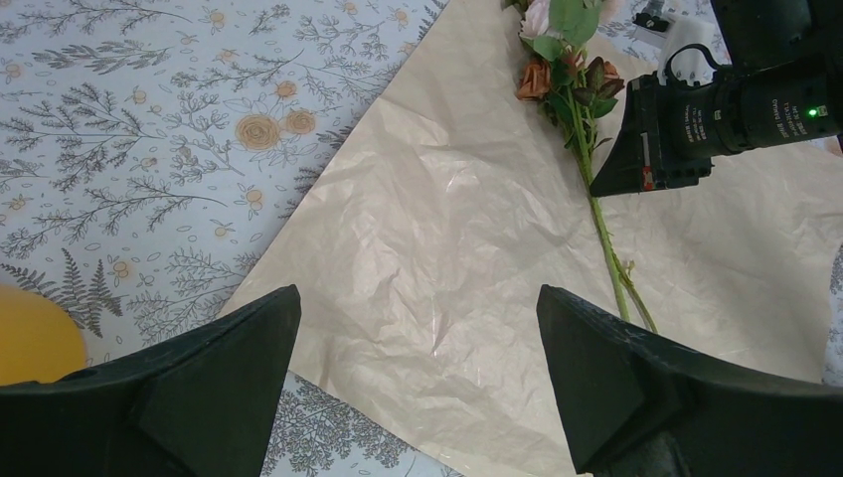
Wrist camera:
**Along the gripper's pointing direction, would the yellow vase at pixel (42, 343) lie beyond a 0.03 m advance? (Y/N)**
Y

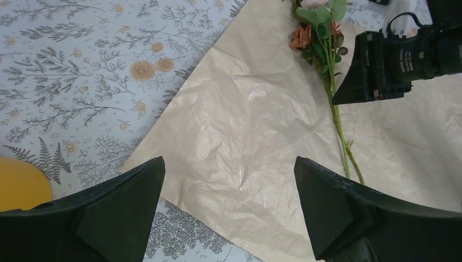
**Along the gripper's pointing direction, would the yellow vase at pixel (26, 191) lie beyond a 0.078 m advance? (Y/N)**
N

